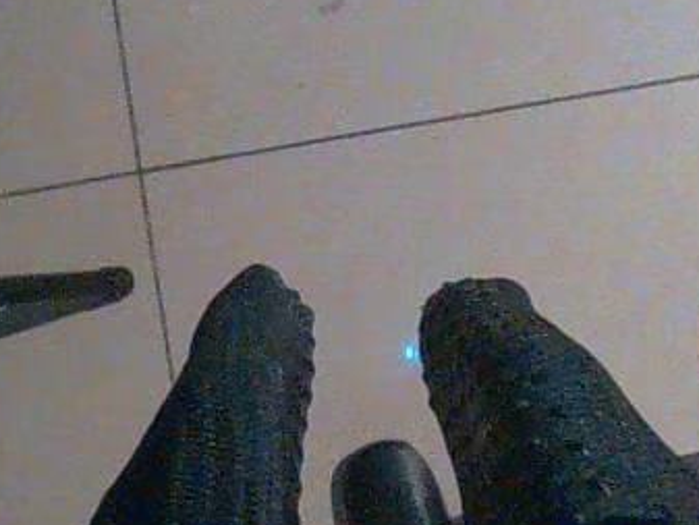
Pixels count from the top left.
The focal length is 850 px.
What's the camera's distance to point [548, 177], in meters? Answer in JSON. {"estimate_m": 0.651}
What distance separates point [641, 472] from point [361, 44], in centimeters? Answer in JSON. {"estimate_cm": 61.6}
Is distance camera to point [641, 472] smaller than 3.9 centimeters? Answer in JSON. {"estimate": false}
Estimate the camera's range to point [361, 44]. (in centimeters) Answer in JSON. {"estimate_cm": 65.4}
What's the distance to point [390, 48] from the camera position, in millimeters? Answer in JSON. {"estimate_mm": 654}
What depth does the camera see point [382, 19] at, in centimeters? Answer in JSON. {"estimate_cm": 65.5}
